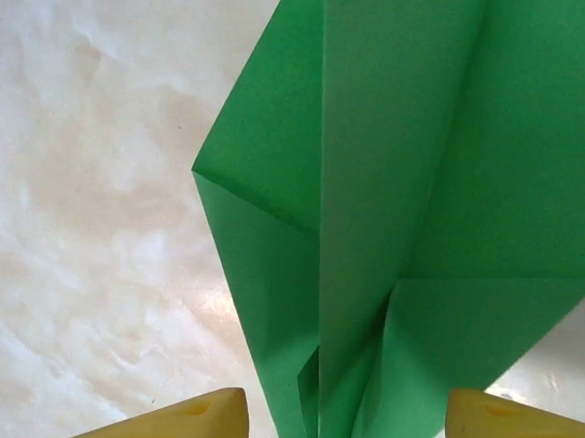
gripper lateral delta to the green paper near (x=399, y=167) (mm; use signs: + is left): -12
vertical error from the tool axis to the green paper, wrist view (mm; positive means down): -48
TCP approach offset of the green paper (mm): 24
